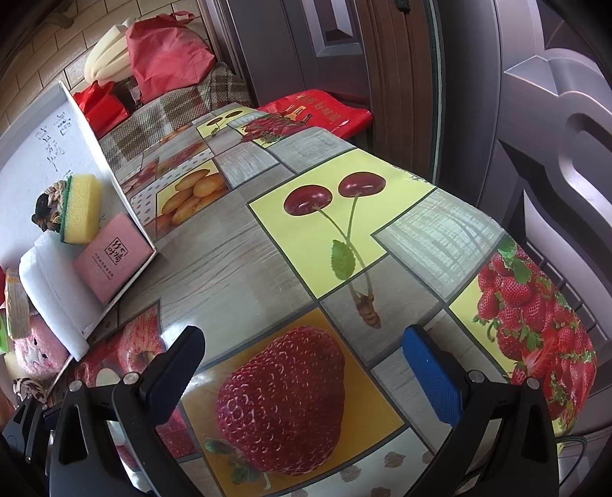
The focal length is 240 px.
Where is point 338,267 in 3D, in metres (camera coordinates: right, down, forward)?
(0.021, 0.005, 0.143)

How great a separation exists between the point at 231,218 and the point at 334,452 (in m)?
0.191

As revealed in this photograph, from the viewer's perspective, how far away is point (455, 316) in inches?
4.12

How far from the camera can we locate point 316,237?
0.162 m

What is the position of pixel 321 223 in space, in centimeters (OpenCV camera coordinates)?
(1.3, -2.7, 17.0)

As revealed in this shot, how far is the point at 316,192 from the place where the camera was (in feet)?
0.638

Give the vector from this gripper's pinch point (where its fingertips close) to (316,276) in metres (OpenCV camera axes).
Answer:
(0.007, -0.026, 0.014)

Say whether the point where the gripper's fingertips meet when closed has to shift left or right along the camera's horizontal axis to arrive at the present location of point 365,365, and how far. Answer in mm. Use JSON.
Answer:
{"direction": "right", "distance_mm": 30}

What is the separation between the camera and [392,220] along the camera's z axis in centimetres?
15.4

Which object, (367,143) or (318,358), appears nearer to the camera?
(318,358)

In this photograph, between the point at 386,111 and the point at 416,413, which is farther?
the point at 386,111

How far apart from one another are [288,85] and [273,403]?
2.787 feet

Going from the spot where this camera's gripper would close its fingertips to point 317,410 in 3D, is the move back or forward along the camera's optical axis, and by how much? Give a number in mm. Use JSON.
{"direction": "back", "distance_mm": 30}

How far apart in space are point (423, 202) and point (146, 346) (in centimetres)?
23.1

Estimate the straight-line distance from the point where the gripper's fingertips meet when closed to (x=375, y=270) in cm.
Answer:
5.2

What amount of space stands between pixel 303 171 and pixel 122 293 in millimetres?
210

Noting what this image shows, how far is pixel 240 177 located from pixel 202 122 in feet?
1.249

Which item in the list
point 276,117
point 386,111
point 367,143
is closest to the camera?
point 386,111

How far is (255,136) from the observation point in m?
0.310

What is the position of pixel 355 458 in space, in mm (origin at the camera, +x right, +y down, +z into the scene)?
(25, 94, 79)

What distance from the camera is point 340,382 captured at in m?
0.106

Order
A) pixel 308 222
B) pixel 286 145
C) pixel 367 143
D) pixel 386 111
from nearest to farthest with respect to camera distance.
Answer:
pixel 308 222 < pixel 286 145 < pixel 386 111 < pixel 367 143

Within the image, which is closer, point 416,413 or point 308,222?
point 416,413

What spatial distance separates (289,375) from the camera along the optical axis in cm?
11.2

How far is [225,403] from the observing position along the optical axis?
107 mm

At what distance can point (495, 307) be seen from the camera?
98 mm

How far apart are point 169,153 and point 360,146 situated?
473mm
